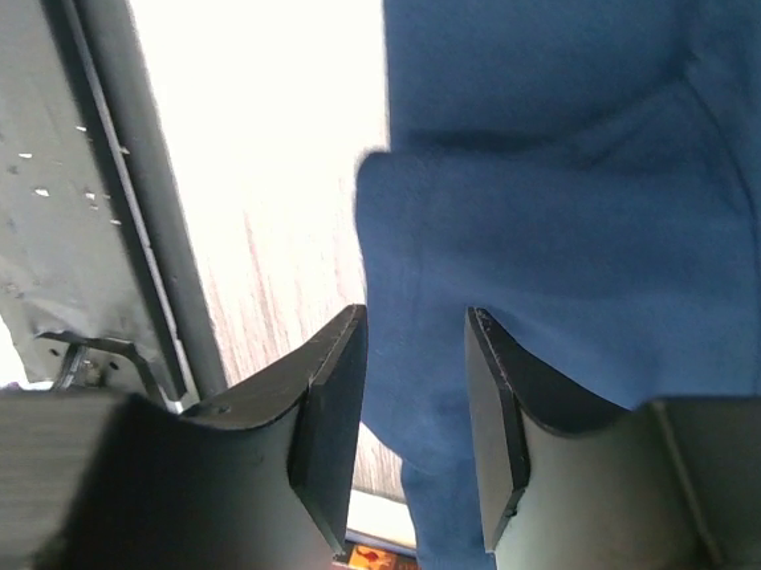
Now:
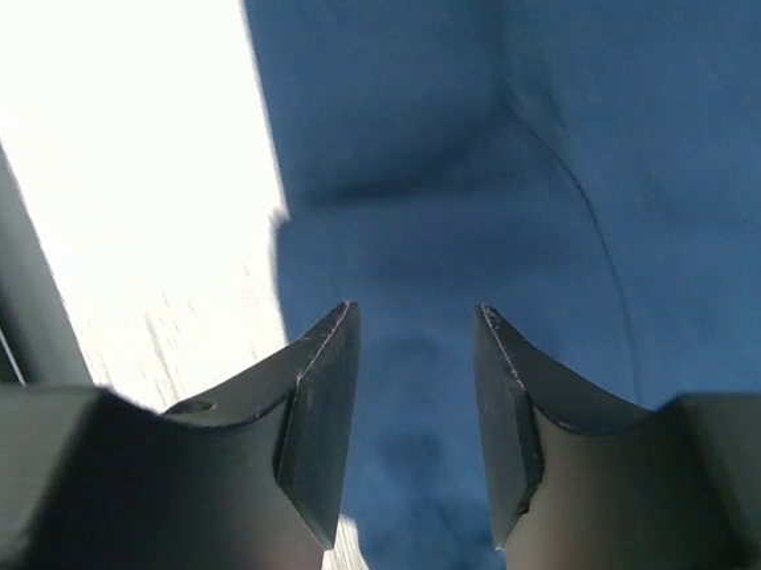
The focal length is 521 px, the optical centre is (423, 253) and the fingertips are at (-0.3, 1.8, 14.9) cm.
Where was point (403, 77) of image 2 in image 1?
[555, 9]
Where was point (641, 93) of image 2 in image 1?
out of view
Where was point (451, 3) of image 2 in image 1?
out of view
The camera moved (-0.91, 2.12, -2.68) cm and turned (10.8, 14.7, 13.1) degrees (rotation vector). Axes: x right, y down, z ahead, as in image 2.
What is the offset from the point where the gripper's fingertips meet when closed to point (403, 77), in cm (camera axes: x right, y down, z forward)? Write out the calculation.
Match in image 1: (555, 9)
Lens distortion: small
With the camera's turn undone = (555, 9) rotated by (-10.8, -14.7, -13.1) degrees = (373, 117)
Parallax in y = 117 - 77 = 40 px
Pixels from centre = 117 - 253 = -136 px
Depth = (focal length * move down - pixels from centre * move ahead) / parallax = (521 * 2.12 - (-136) * (-2.68)) / 40 = (1104.52 - 364.48) / 40 = 740.04 / 40 = 18.5 cm
Right of the camera = (x - centre x) * depth / focal length = (403 - 423) * 18.5 / 521 = -0.7 cm
Down from the camera = (y - centre y) * depth / focal length = (77 - 253) * 18.5 / 521 = -6.2 cm
Offset = (right, down, depth) - fingertips = (-0.7, -6.2, 18.5) - (-0.3, 1.8, 14.9) = (-0.4, -8.0, 3.6) cm
Between the fingers? no
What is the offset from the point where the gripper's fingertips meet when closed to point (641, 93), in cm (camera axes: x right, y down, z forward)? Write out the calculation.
Match in image 1: out of view, so can't triangulate
Estimated depth ~ 19.8 cm
Right of the camera = (x - centre x) * depth / focal length = (641 - 423) * 19.8 / 521 = 8.3 cm
Down from the camera = (y - centre y) * depth / focal length = (93 - 253) * 19.8 / 521 = -6.1 cm
Offset = (right, down, depth) - fingertips = (8.3, -6.1, 19.8) - (-0.3, 1.8, 14.9) = (8.6, -7.9, 4.9) cm
Between the fingers? no
